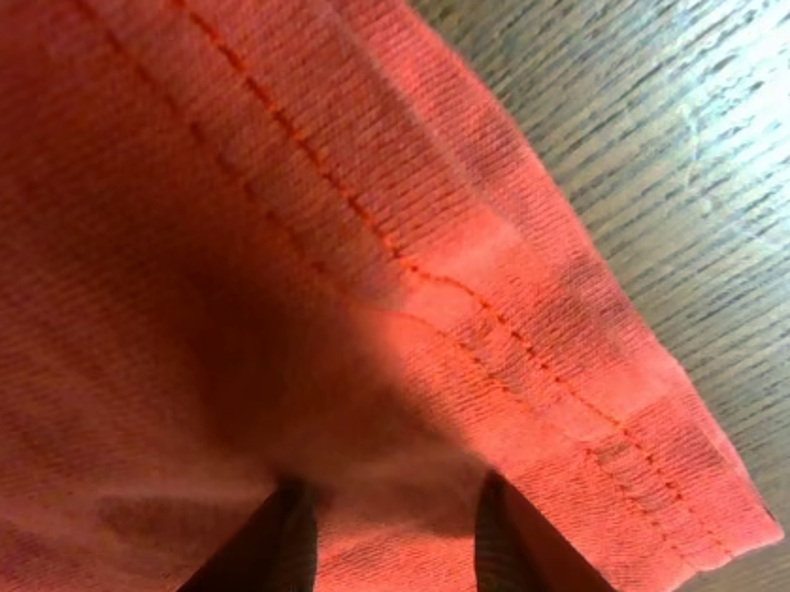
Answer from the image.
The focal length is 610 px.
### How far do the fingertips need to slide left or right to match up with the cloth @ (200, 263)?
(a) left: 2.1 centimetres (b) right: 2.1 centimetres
(a)

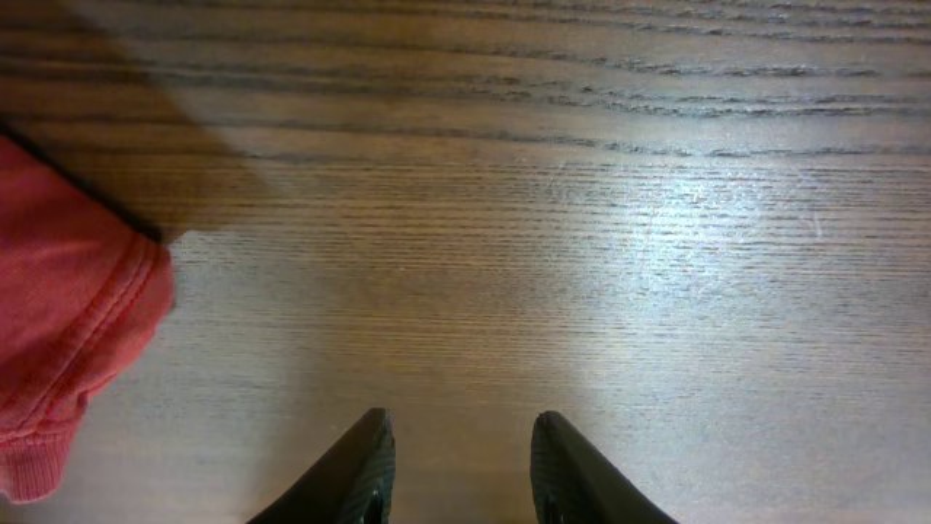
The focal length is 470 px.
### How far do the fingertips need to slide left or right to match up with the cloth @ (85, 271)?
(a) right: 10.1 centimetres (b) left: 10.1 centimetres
(b)

